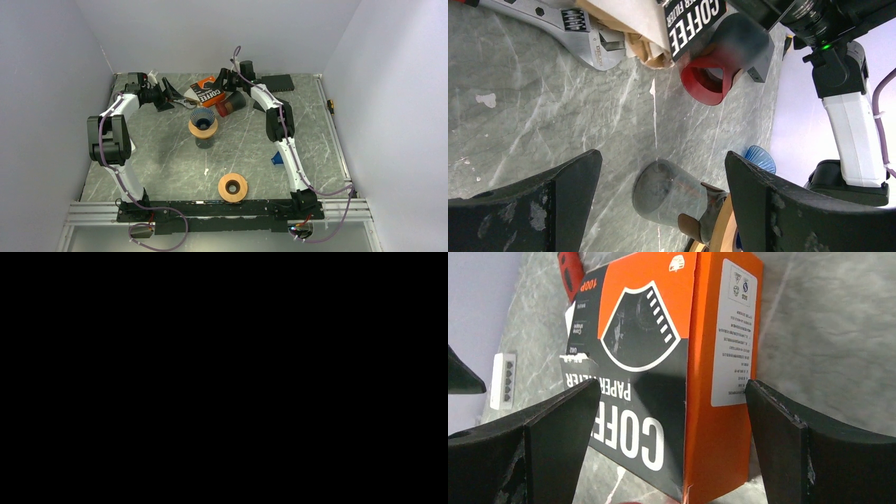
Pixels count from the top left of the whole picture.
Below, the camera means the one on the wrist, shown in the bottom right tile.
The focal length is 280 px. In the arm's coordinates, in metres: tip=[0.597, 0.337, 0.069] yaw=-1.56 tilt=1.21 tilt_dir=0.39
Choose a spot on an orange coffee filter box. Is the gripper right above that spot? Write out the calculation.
Orange coffee filter box: pixel (663, 370)
Where the gripper would land: (672, 385)
Gap right in the image ≈ 0.007 m, after correcting for the viewing angle (in raw pixels, the point is left of the landing spot)
Gap up in the image ≈ 0.006 m
Image right, in the arm's axes = (cos(yaw), sin(yaw)) = (cos(-1.56), sin(-1.56)) = (0.011, -1.000)
Image up, in the arm's axes = (-sin(yaw), cos(yaw)) = (1.000, 0.011)
Move = gap right · image right + gap up · image up = 0.007 · (0.011, -1.000) + 0.006 · (1.000, 0.011) = (0.006, -0.007) m
Goal = tip + move = (0.597, 0.337) + (0.006, -0.007) = (0.603, 0.330) m
Distance to move = √(0.006² + (-0.007)²) = 0.009 m
Lined up (within 0.02 m)? 0.009 < 0.02, so yes
